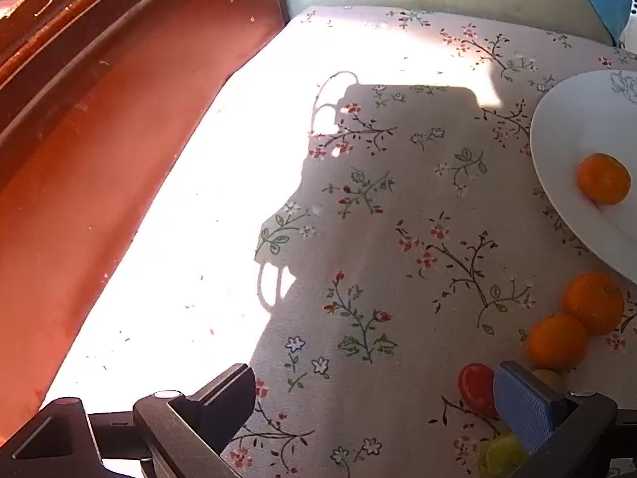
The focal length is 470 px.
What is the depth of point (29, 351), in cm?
21.0
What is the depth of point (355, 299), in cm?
24.1
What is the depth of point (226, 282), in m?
0.253
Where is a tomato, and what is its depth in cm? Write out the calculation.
Pixel: (476, 377)
Endpoints: (474, 362), (479, 415)
Apparent size = √((479 − 474)² + (415 − 362)²) = 53 px
Physical size ≈ 2.4 cm
Depth = focal length × physical size ÷ apparent size = 470 × 2.4 ÷ 53 = 21.3 cm
